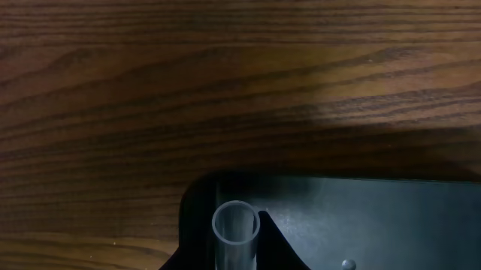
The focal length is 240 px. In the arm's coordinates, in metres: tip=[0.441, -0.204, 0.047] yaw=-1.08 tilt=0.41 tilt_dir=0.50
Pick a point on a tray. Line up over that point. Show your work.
Tray: at (376, 217)
Spot straight below the gripper: (241, 189)
Offset right in the image ≈ 0.080 m
Offset up in the image ≈ -0.014 m
Image right, in the arm's axes = (cos(yaw), sin(yaw)) = (cos(-1.08), sin(-1.08)) = (0.471, -0.882)
Image up, in the arm's axes = (-sin(yaw), cos(yaw)) = (0.882, 0.471)
Move = offset right * image right + offset up * image up = 0.080 * (0.471, -0.882) + (-0.014) * (0.882, 0.471) = (0.025, -0.077) m
Target = tip + move = (0.441, -0.204) + (0.025, -0.077) = (0.466, -0.281) m
Distance to move = sqrt(0.025^2 + (-0.077)^2) = 0.081 m
Lined up to begin with (within 0.02 m)? 0.081 >= 0.02, so no
